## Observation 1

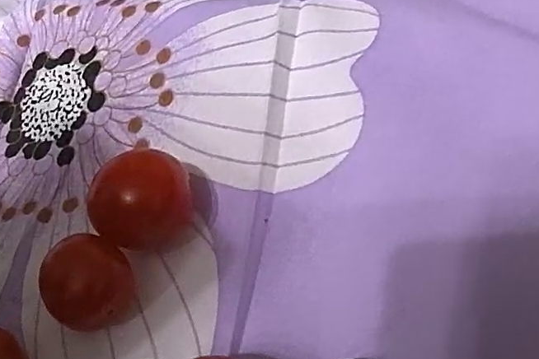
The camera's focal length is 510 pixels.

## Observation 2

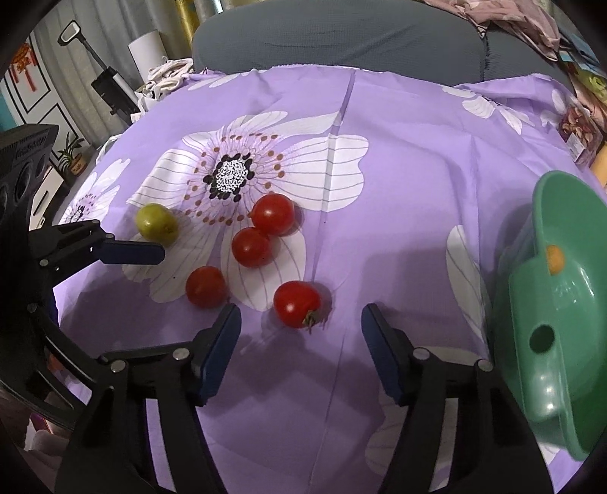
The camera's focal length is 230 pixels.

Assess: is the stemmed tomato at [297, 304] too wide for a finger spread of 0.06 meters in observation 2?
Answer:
No
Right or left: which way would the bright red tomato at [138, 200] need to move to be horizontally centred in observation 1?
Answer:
right
